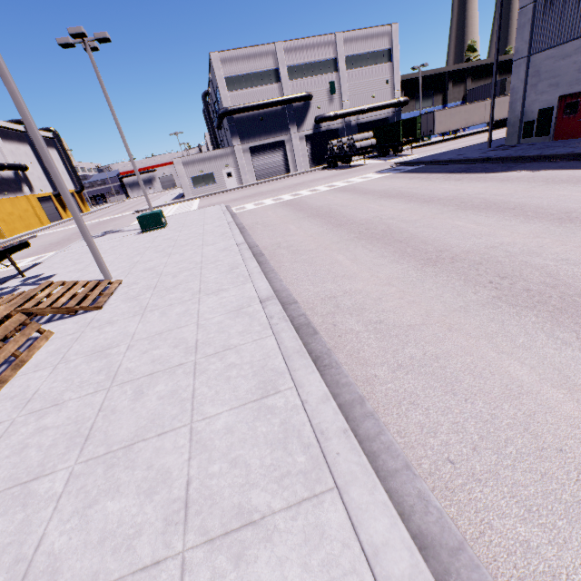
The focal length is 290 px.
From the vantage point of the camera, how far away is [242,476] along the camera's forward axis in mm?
2623

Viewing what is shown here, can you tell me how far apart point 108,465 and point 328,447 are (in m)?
2.30

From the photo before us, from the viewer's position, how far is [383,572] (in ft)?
6.04

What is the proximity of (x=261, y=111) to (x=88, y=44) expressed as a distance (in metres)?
26.0

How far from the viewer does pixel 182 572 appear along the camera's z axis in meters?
2.07

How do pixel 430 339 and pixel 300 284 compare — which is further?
pixel 300 284

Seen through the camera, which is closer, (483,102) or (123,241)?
(123,241)

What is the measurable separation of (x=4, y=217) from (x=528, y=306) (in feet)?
187

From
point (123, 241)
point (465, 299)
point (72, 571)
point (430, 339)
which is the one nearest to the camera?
point (72, 571)

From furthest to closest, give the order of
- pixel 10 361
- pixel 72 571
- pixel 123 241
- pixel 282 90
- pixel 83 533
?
pixel 282 90 → pixel 123 241 → pixel 10 361 → pixel 83 533 → pixel 72 571

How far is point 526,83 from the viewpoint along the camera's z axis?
719 inches

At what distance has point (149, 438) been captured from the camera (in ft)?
10.6

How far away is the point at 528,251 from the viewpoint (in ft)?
19.6

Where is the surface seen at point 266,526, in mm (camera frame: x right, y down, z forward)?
(-184, 1809, 2223)

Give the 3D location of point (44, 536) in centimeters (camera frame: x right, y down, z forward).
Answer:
(-211, 211, 250)

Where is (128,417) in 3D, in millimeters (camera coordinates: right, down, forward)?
(-2008, 1569, 3600)

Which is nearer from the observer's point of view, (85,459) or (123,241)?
(85,459)

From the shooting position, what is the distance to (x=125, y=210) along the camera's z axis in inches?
1841

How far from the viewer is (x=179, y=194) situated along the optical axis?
2024 inches

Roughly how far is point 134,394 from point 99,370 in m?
1.20

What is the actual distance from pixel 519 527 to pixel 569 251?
5.70 m

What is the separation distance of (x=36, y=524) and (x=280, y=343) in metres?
3.03

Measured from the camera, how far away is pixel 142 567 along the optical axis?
2.15m
